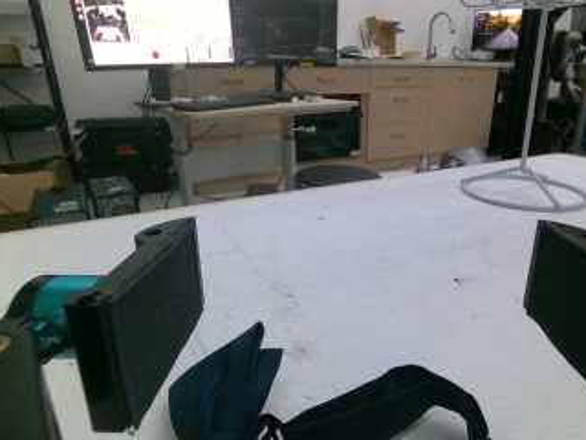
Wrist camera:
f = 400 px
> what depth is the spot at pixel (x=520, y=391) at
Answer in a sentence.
The distance from the camera to the spot at pixel (x=520, y=391) is 168 mm.
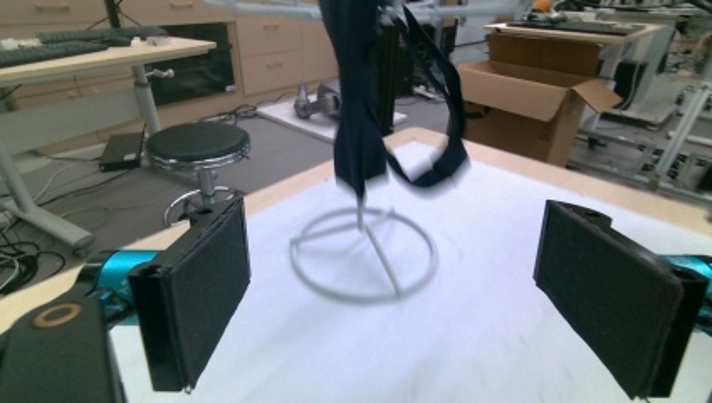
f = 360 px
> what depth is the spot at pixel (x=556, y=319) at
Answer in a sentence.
The distance from the camera to the spot at pixel (x=556, y=319) is 282 mm.
